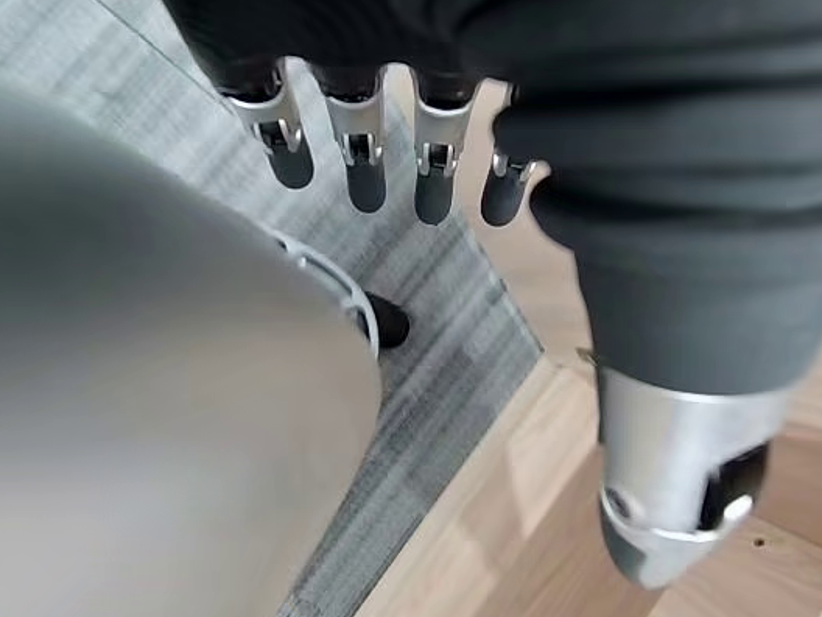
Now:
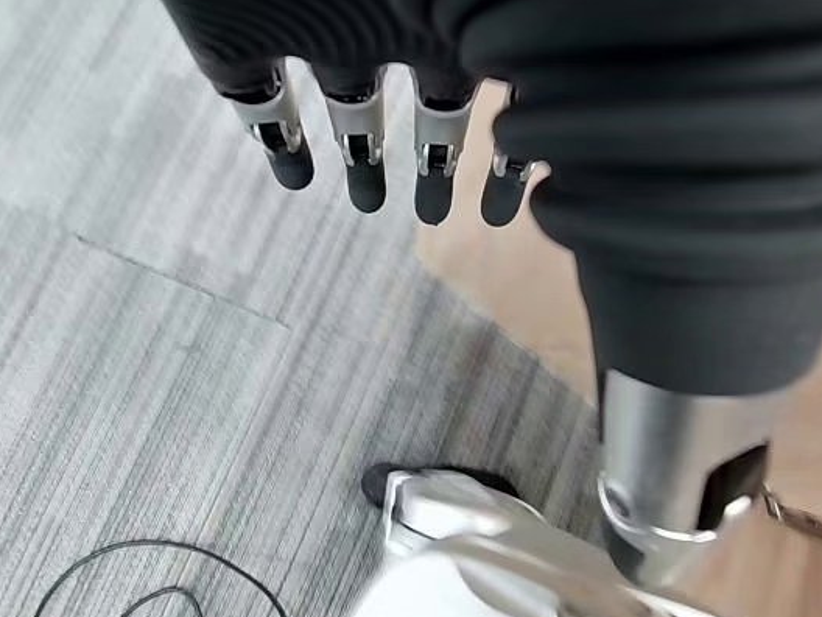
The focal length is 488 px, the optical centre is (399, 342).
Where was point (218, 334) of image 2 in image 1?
[149, 91]
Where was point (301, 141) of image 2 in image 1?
on the gripper
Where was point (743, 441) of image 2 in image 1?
on the gripper
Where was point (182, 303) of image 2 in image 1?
[112, 40]
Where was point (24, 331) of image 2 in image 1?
out of view
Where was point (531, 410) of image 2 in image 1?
[443, 268]
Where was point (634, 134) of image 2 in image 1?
on the gripper
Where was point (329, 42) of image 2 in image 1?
on the gripper
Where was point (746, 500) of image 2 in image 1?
on the gripper
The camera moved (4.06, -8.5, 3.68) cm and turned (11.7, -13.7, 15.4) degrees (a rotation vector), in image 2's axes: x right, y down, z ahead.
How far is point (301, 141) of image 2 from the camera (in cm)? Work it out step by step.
In image 1: it moves with the camera, so can't triangulate
Estimated depth ~ 15.0 cm
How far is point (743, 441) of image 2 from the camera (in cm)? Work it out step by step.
In image 1: it moves with the camera, so can't triangulate
Estimated depth ~ 5.8 cm
